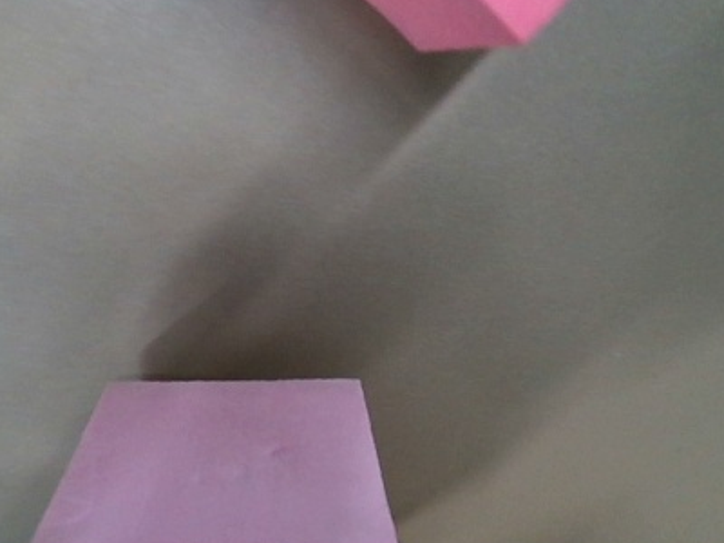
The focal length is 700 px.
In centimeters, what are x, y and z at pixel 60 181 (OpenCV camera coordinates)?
(-6.9, -2.0, 15.3)

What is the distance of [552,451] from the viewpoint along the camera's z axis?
196 millimetres

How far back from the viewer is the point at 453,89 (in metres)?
0.164

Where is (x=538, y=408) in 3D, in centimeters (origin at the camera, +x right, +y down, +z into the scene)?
(4.6, 3.6, 19.1)

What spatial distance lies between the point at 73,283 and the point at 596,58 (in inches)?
5.22

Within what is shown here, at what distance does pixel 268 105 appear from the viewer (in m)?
0.157

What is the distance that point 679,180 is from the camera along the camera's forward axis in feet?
0.592

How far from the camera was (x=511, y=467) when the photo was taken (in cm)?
19.5

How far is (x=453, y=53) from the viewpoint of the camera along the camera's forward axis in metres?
0.162

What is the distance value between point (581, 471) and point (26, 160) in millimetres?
165

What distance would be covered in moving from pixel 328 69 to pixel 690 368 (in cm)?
12.4

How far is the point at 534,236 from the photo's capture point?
17.8 centimetres

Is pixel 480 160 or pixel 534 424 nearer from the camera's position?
pixel 480 160

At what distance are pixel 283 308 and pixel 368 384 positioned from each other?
0.030 m

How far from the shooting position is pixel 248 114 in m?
0.157

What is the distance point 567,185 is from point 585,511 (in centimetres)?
9.3

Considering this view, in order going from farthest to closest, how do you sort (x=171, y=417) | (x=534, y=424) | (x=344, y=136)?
(x=534, y=424) > (x=344, y=136) > (x=171, y=417)

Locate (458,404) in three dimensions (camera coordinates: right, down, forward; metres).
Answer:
(0.025, 0.035, 0.187)

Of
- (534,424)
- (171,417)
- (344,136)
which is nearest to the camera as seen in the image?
(171,417)

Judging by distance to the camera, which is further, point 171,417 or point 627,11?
point 627,11

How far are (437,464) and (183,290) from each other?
8.2 cm

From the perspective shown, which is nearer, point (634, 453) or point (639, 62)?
point (639, 62)

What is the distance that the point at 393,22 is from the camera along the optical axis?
15.5 cm
